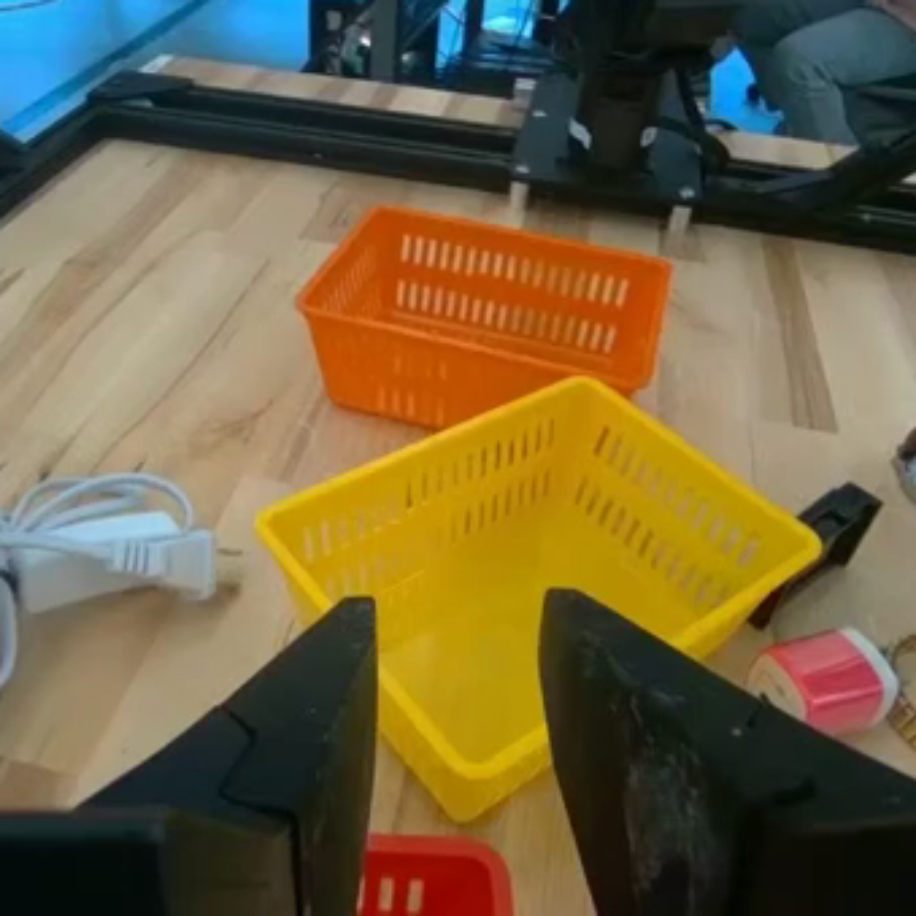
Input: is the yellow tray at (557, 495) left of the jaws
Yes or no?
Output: no
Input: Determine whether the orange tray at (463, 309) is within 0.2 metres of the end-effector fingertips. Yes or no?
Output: no
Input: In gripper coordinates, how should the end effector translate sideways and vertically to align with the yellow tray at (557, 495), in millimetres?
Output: right by 60 millimetres / down by 75 millimetres
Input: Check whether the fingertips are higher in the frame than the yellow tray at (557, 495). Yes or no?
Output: no
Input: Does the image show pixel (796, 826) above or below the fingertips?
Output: below
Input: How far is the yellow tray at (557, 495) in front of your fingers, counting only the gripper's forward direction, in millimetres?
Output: about 244 millimetres
